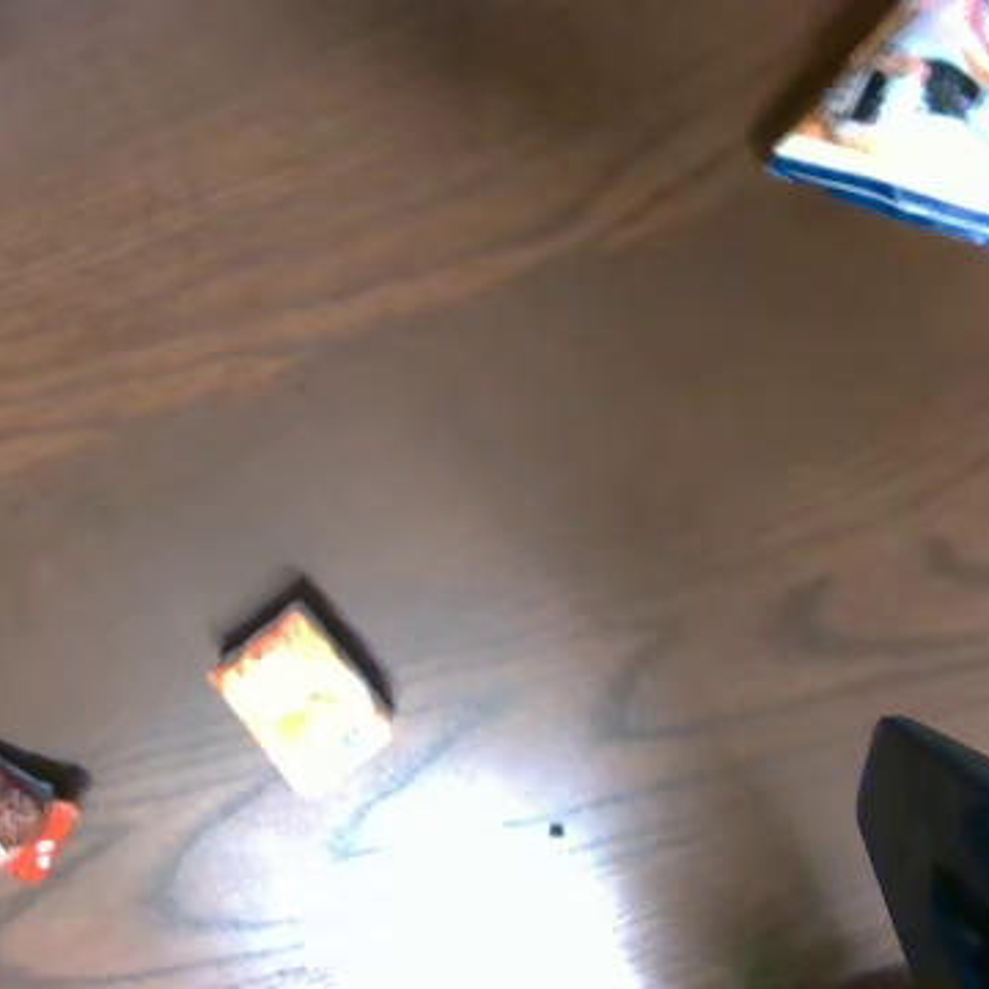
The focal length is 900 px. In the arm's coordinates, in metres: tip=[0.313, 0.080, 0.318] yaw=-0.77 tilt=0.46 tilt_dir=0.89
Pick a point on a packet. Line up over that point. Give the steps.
Packet: pixel (946, 138)
Spot straight below the gripper: (418, 581)
Gap right in the image ≈ 0.220 m
Gap up in the image ≈ 0.191 m
Image right, in the arm's axes = (cos(yaw), sin(yaw)) = (cos(-0.77), sin(-0.77)) = (0.718, -0.696)
Image up, in the arm's axes = (-sin(yaw), cos(yaw)) = (0.696, 0.718)
Move = gap right × image right + gap up × image up = 0.220 × (0.718, -0.696) + 0.191 × (0.696, 0.718) = (0.291, -0.016) m
Target = tip + move = (0.313, 0.080) + (0.291, -0.016) = (0.604, 0.064) m
Distance to move = √(0.291² + (-0.016)²) = 0.291 m
Lined up before moving (within 0.02 m)? 0.291 ≥ 0.02, so no
